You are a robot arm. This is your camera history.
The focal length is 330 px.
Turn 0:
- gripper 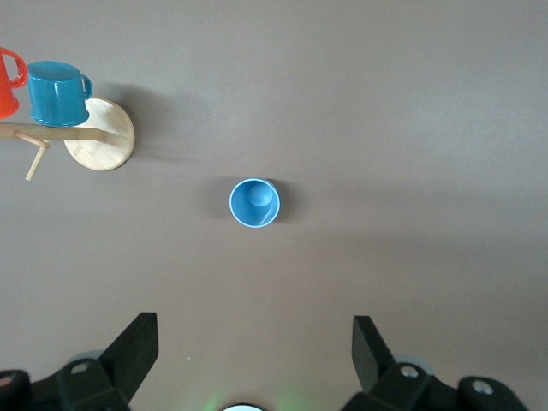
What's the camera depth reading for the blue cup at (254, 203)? 0.62 metres
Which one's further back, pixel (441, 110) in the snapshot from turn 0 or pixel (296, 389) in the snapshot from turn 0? pixel (296, 389) in the snapshot from turn 0
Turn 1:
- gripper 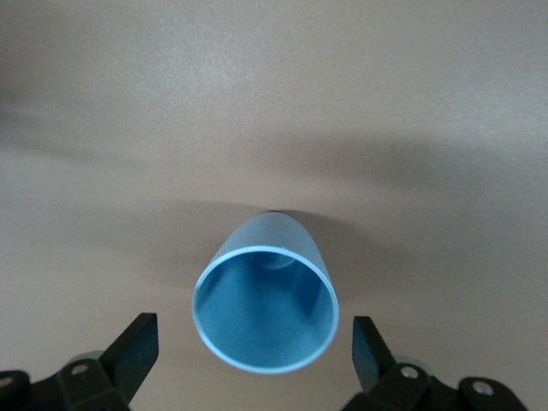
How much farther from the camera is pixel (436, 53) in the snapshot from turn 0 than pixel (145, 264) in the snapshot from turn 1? 0.28 metres
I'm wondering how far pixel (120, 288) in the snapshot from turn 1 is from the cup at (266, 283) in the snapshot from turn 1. 0.14 metres
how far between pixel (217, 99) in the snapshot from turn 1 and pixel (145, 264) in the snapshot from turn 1 0.15 metres
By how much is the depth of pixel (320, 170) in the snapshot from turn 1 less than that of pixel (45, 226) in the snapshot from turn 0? 0.38 metres
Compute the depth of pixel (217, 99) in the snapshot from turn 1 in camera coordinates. 0.25 metres
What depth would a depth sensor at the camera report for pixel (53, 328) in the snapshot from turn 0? 0.69 metres
